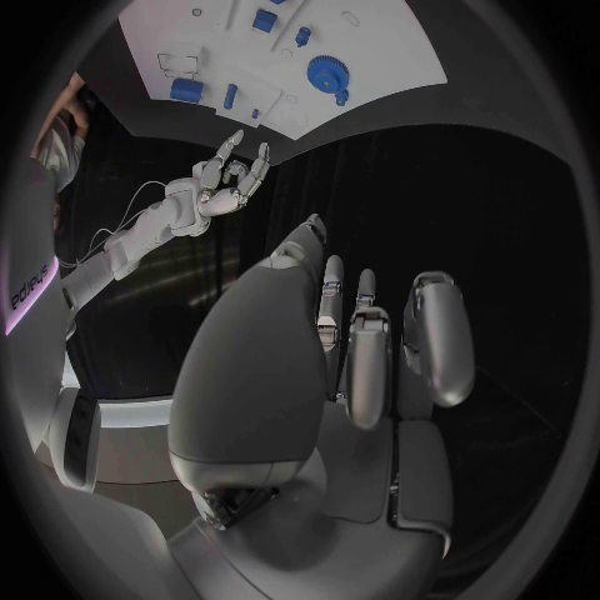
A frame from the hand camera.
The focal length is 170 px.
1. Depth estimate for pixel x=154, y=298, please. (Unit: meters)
0.830 meters or so.
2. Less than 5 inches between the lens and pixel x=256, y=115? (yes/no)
No.
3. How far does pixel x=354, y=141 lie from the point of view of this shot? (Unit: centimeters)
Depth: 32.1 centimeters.
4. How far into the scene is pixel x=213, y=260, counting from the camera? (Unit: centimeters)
The camera is 100.0 centimeters from pixel x=213, y=260.
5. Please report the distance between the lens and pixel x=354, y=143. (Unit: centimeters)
The depth is 32.3 centimeters.
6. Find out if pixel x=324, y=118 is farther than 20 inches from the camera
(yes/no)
No.
